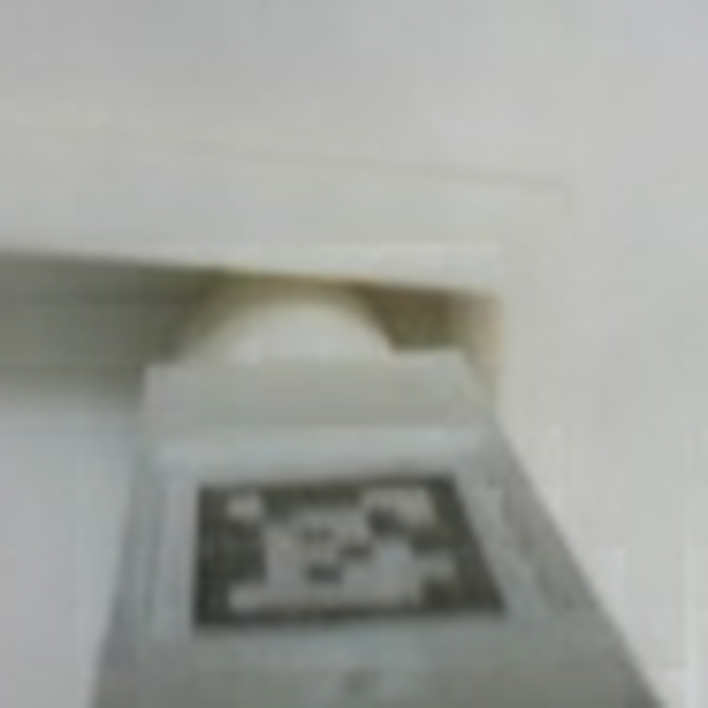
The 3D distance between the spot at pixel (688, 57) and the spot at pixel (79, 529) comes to 3.0 inches.
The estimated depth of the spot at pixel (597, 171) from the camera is 4.8 inches.
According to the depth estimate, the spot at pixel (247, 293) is 4.9 inches from the camera.
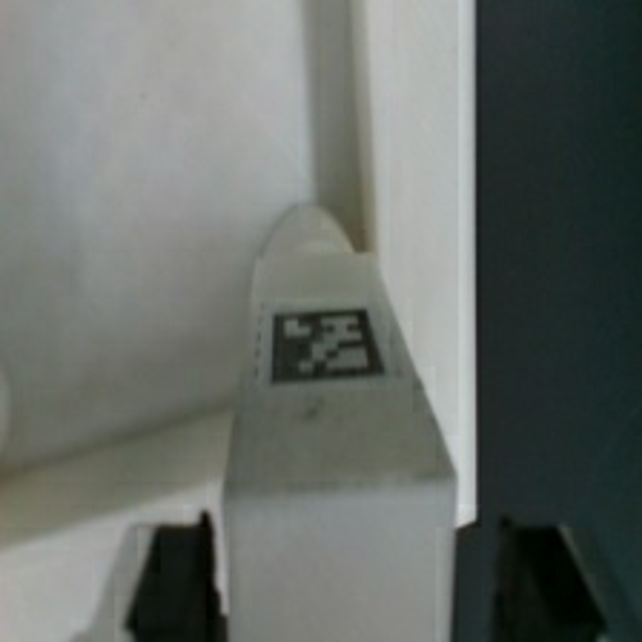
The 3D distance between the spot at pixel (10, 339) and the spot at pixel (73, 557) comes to 1.8 inches.
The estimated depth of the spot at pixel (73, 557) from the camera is 5.2 inches.
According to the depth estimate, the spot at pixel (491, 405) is 6.7 inches from the camera.
